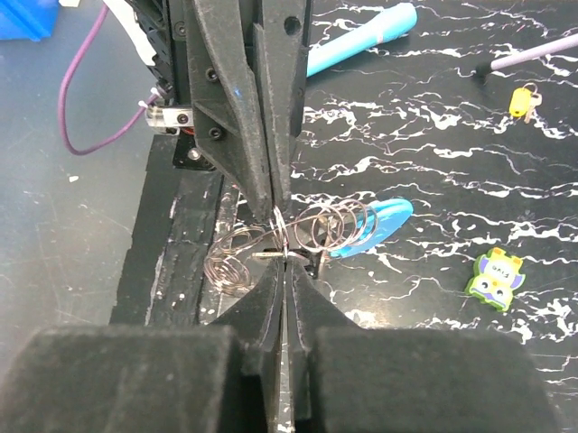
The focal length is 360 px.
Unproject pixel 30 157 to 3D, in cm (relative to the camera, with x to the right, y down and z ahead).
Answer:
(-43.0, -10.4, 58.0)

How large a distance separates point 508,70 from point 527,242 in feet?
0.884

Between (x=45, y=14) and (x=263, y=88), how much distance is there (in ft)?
2.412

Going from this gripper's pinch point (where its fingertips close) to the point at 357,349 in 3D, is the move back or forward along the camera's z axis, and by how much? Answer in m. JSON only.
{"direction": "back", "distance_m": 0.117}

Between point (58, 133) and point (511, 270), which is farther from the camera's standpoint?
point (58, 133)

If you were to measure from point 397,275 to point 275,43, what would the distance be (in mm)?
382

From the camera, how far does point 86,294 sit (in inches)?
19.73

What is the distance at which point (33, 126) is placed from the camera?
1.962 ft

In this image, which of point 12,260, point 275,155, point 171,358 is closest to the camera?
point 171,358

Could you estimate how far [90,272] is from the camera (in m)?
0.510

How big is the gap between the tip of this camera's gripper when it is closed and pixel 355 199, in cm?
36.8

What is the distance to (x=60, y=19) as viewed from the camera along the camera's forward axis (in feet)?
2.179

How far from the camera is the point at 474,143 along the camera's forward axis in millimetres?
508

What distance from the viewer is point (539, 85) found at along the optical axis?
52.4 cm

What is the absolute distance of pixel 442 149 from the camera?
0.511m

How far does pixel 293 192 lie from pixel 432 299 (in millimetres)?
235

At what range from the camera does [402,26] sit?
543 mm

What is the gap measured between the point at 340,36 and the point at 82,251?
1.676 ft

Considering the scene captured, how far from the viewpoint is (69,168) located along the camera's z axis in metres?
0.566

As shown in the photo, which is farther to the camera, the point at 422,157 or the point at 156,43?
the point at 422,157

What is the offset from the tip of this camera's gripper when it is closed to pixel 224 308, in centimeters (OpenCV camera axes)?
(-8.6, 10.0, 32.9)

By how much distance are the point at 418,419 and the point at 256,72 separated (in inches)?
5.64

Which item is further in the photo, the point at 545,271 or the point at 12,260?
the point at 12,260

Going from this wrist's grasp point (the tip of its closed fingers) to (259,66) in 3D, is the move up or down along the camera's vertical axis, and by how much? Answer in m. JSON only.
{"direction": "up", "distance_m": 0.083}

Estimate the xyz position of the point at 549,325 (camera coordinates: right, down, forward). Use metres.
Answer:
(0.320, 0.129, 0.430)

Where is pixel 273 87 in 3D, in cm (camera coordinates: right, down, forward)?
(-0.7, -5.4, 14.3)

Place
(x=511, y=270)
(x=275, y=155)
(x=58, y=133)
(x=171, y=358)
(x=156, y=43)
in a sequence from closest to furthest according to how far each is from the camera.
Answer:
(x=171, y=358)
(x=275, y=155)
(x=156, y=43)
(x=511, y=270)
(x=58, y=133)
